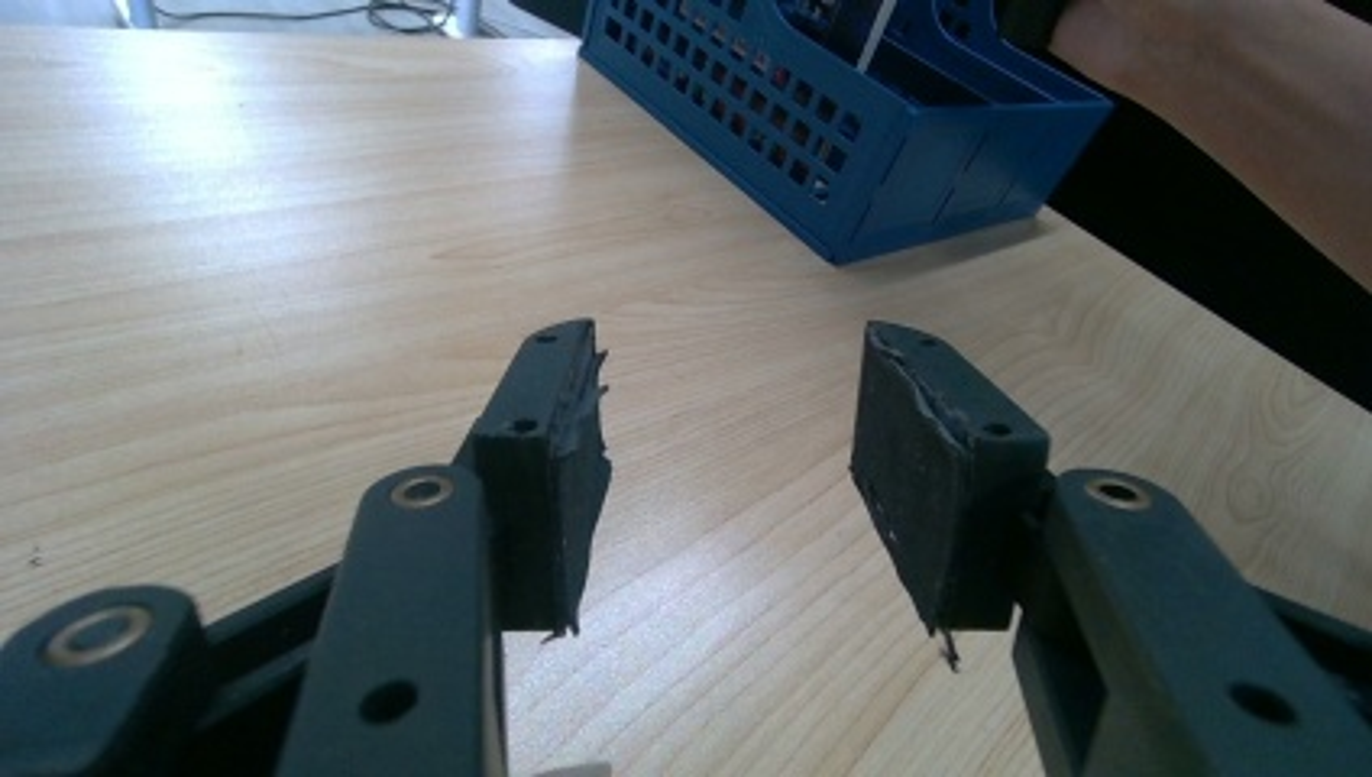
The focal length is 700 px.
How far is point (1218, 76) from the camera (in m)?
0.26
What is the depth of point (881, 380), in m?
0.10
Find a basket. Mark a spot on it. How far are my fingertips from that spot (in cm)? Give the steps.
Where the fingertips would meet: pixel (716, 358), depth ≈ 10.8 cm
Basket: pixel (901, 137), depth ≈ 33.5 cm
Forward = object depth - fingertip depth = 33.5 - 10.8 = 22.7 cm
Right of the fingertips ≈ 9.8 cm
Down from the fingertips ≈ -11.6 cm
Straight-line distance = sqrt(forward^2 + right^2 + down^2) = sqrt(22.7^2 + 9.8^2 + (-11.6)^2) = 27.3 cm
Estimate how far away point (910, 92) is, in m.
0.49
